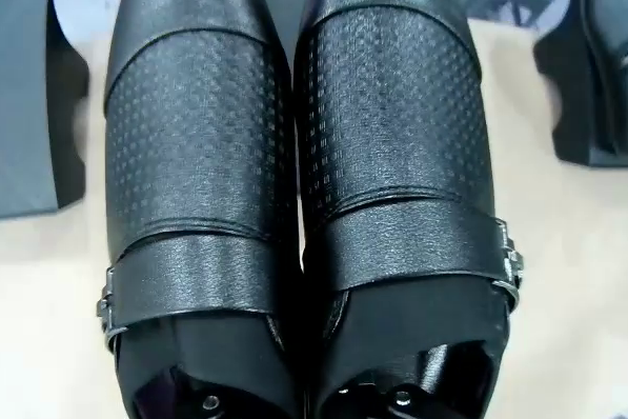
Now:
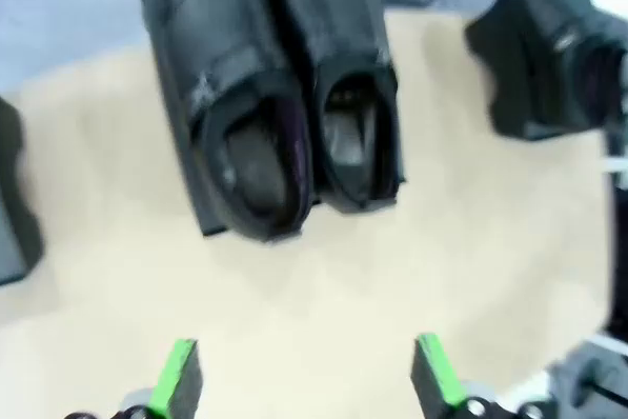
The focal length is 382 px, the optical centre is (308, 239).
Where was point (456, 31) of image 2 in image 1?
[525, 49]
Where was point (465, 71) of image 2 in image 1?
[532, 90]
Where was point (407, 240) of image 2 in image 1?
hidden
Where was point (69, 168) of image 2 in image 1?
hidden
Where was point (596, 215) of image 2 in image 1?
out of view
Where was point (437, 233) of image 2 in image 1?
hidden
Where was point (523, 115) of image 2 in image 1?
[587, 139]
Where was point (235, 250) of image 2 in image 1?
hidden
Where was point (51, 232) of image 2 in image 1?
[92, 180]
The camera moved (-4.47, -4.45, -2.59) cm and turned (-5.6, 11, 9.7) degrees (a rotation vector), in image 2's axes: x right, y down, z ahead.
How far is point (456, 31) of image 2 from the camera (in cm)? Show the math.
Same point in image 1: (525, 49)
Lens distortion: too large to triangulate
Depth ≈ 45.3 cm
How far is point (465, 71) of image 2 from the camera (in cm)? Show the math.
Same point in image 1: (532, 90)
Lens distortion: too large to triangulate
Depth ≈ 46.1 cm
